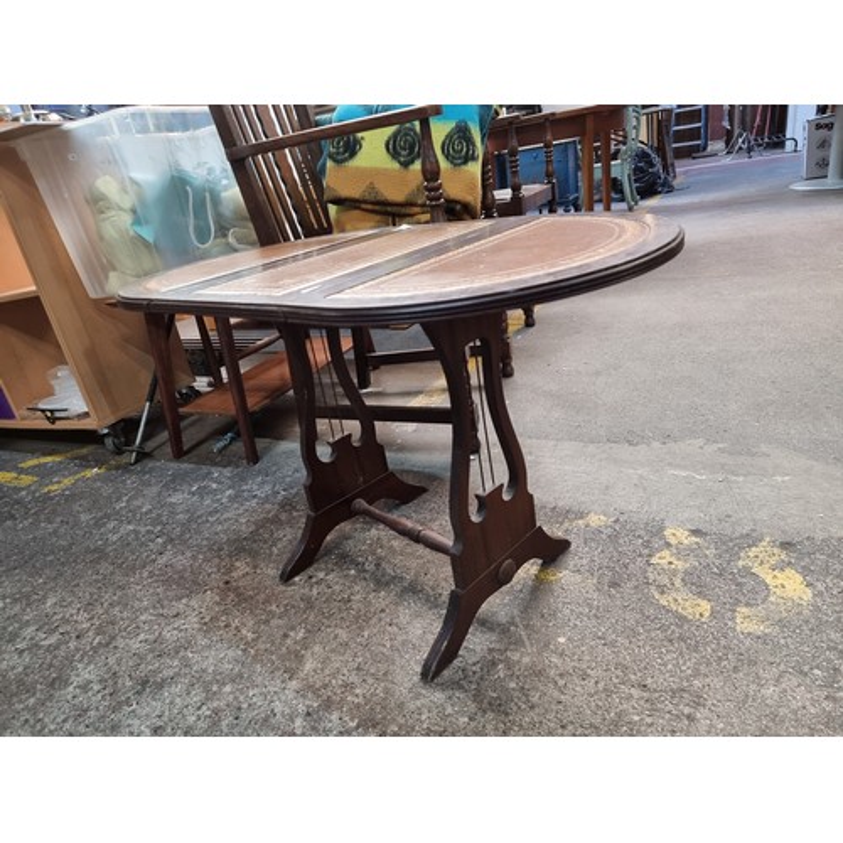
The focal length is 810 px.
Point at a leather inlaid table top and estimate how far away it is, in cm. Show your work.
Position in the image: (418, 270)
Opposite edges: (120, 300), (681, 245)
Span in pixels = √((681 - 120)² + (300 - 245)²) = 564 px
True span ≈ 67.0 cm
Depth = focal length · true span / span in pixels = 810 · 67.0 / 564 = 96.2 cm
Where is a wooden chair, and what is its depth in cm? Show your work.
Position in the image: (304, 213)
Opposite edges: (290, 105), (338, 415)
Span in pixels = √((338 - 290)² + (415 - 105)²) = 314 px
True span ≈ 67.1 cm
Depth = focal length · true span / span in pixels = 810 · 67.1 / 314 = 173.1 cm
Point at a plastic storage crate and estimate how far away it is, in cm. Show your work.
Position in the image: (139, 193)
Opposite edges: (32, 174), (246, 213)
Span in pixels = √((246 - 32)² + (213 - 174)²) = 218 px
True span ≈ 47.5 cm
Depth = focal length · true span / span in pixels = 810 · 47.5 / 218 = 176.5 cm
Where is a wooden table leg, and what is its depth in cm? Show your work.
Position in the image: (496, 506)
Opposite edges: (456, 655), (479, 317)
Span in pixels = √((479 - 456)² + (655 - 317)²) = 339 px
True span ≈ 45.6 cm
Depth = focal length · true span / span in pixels = 810 · 45.6 / 339 = 109.0 cm
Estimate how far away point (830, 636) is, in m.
1.033
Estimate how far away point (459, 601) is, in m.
1.068
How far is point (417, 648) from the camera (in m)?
1.114
